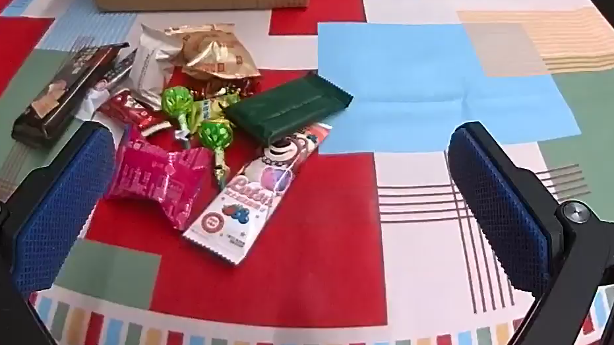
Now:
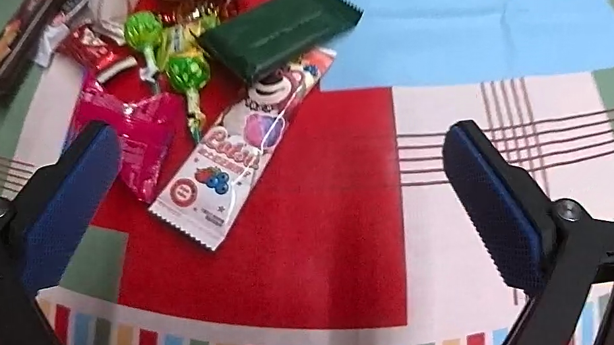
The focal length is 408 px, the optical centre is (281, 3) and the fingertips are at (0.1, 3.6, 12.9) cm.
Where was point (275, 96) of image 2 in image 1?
[285, 155]
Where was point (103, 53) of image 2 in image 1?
[143, 115]
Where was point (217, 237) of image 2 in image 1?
[239, 255]
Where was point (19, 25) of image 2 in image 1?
[65, 85]
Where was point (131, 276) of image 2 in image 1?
[163, 288]
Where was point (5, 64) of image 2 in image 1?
[53, 115]
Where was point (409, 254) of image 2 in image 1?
[388, 272]
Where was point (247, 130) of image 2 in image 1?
[263, 179]
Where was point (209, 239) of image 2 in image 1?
[233, 256]
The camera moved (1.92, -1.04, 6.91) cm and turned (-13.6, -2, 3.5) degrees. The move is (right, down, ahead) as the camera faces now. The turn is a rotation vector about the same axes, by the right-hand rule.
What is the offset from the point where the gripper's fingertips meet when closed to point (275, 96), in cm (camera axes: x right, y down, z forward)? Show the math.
Same point in image 1: (285, 155)
Lens distortion: too large to triangulate
Depth by eye ≈ 20.4 cm
Right of the camera = (x - centre x) · depth / focal length = (275 - 281) · 20.4 / 408 = -0.3 cm
Down from the camera = (y - centre y) · depth / focal length = (96 - 3) · 20.4 / 408 = 4.6 cm
Offset = (right, down, depth) - fingertips = (-0.3, 4.6, 20.4) - (0.1, 3.6, 12.9) = (-0.4, 1.0, 7.5) cm
If I closed now, would that point be between the fingertips? no
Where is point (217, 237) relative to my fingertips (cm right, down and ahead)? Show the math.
Same point in image 1: (239, 255)
Lens distortion: too large to triangulate
Depth by eye ≈ 15.6 cm
Right of the camera ≈ -2.8 cm
Down from the camera ≈ 10.3 cm
Offset = (right, down, depth) - fingertips = (-2.8, 10.3, 15.6) - (0.1, 3.6, 12.9) = (-2.9, 6.7, 2.7) cm
If I closed now, would that point be between the fingertips? no
